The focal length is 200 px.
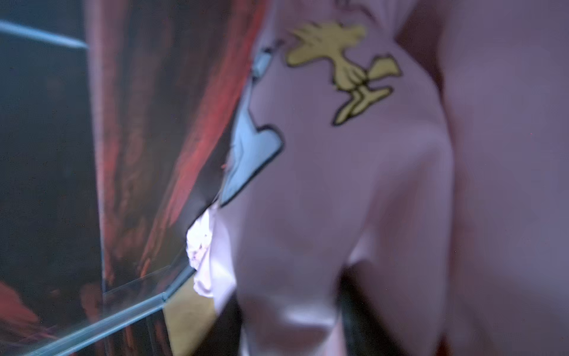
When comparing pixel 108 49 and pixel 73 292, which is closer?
pixel 108 49

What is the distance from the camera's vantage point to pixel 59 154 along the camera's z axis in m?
0.11

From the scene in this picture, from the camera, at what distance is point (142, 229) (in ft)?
0.75

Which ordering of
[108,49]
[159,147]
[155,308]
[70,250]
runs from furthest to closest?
[155,308]
[70,250]
[159,147]
[108,49]

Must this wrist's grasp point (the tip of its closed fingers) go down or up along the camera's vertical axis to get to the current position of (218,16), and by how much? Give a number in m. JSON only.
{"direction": "up", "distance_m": 0.122}

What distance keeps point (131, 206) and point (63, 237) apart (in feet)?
0.17

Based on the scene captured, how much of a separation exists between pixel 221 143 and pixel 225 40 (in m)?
0.08

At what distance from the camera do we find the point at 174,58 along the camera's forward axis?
100 millimetres

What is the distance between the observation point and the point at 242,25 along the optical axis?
104 millimetres

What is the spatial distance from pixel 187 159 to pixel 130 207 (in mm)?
73

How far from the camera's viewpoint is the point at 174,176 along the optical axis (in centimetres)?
17.8

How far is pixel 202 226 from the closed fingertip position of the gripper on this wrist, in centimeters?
23.1

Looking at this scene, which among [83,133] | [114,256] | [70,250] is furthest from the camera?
[114,256]

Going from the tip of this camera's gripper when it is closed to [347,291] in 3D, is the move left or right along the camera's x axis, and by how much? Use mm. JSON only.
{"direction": "right", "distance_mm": 22}

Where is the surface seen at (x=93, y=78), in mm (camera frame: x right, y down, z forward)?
(-89, -41, 90)

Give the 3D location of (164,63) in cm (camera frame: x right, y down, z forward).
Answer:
(-6.3, -5.3, 10.0)

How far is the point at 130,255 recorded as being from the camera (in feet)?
0.90

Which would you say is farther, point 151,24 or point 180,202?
point 180,202

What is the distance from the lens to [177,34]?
0.09m

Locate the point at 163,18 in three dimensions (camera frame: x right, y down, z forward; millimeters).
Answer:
(-55, -64, 85)

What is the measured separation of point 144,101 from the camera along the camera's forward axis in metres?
0.11

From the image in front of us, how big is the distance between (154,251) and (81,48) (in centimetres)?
30.9

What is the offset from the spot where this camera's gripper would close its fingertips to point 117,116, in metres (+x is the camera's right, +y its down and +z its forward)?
(-0.094, -0.081, 0.014)

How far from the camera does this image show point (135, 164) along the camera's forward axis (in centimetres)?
14.4

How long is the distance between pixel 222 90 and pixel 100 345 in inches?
36.93

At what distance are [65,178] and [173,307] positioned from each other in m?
0.65

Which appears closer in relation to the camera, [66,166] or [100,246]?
[66,166]
